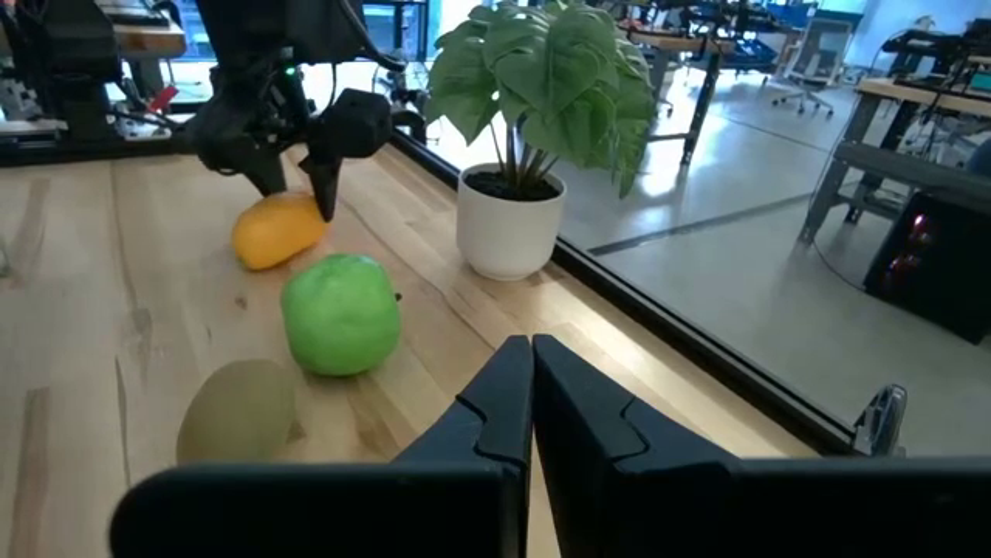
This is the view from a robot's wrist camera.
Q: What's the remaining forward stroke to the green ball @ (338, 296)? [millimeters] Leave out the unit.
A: 180
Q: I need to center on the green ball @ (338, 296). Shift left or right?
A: left
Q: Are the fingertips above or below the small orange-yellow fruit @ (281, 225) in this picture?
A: below
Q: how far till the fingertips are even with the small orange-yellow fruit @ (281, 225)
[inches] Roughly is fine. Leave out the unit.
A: 13
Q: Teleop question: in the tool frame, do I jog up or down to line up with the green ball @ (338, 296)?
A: down
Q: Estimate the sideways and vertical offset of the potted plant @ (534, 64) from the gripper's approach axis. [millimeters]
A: 16 to the right, then 69 up
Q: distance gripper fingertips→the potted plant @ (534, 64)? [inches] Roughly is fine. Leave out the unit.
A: 10
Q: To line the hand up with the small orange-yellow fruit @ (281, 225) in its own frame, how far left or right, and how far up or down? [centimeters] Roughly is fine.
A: 19 to the left, then 5 down
